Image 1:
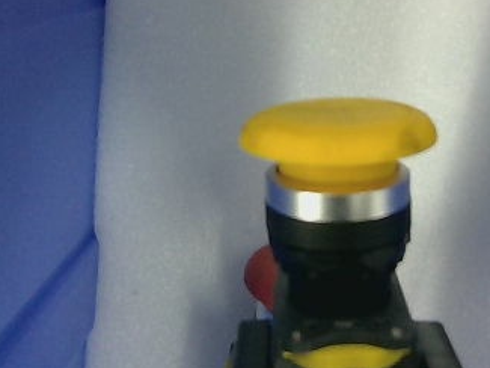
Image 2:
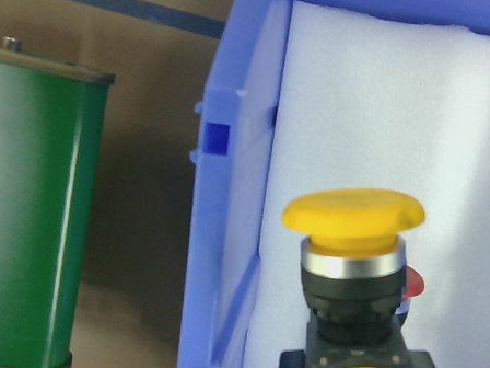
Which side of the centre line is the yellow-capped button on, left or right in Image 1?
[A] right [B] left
[A]
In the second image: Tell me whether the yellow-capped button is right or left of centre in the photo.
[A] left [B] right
[B]
